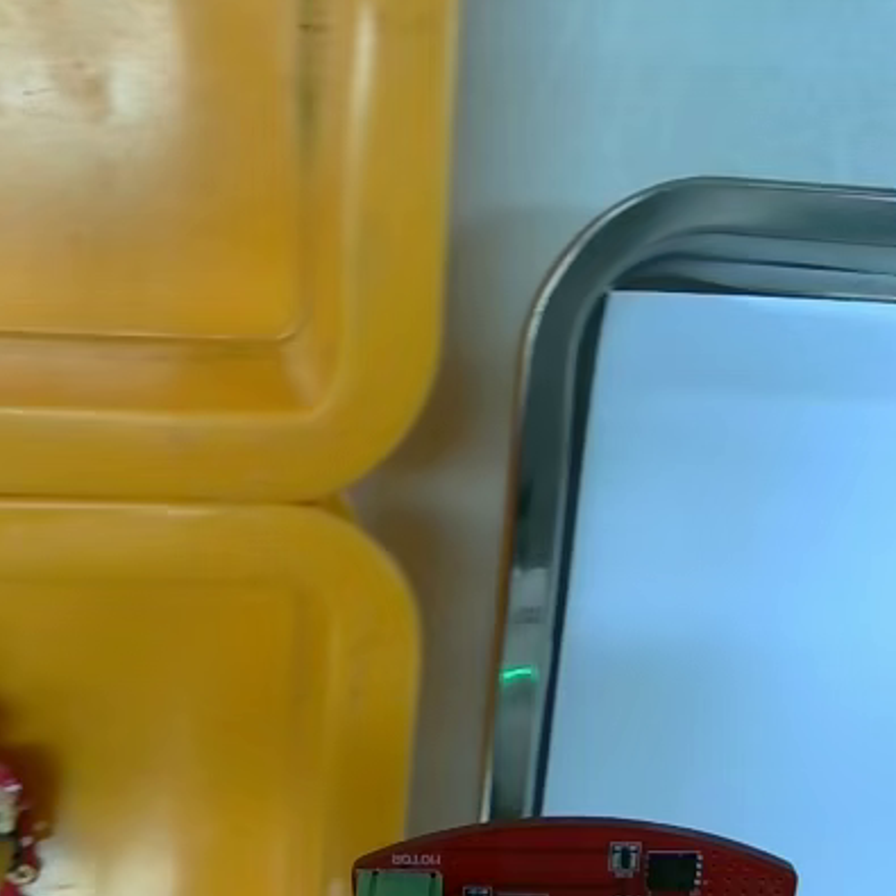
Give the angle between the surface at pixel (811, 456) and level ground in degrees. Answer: 1
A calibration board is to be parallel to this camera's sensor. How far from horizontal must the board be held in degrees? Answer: 16
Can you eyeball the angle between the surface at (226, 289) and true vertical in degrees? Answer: 89
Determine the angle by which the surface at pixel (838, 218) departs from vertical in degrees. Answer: 86
